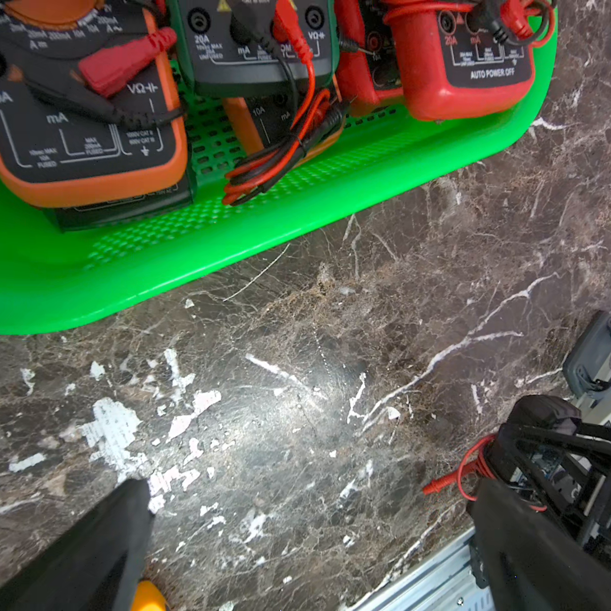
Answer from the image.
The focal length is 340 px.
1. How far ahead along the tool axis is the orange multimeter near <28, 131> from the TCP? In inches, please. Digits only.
3.3
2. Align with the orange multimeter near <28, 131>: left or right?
left
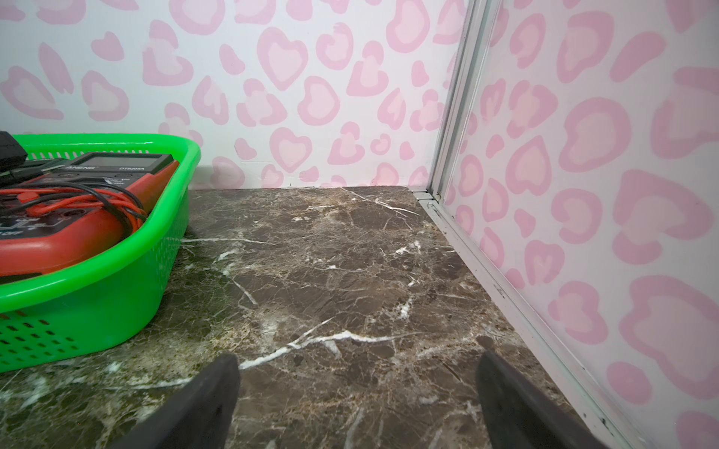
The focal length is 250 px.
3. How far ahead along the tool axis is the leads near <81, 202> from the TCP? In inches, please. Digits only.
3.7
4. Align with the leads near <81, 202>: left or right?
left
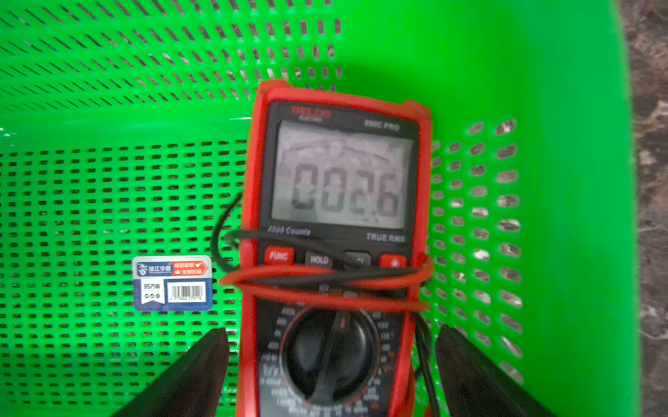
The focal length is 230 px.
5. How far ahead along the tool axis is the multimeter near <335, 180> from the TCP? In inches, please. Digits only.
0.9
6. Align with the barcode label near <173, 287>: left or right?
left
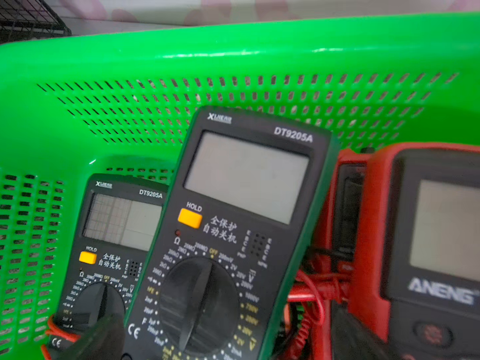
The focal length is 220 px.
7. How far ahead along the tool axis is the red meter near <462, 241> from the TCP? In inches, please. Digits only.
0.4
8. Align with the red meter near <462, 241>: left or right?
right
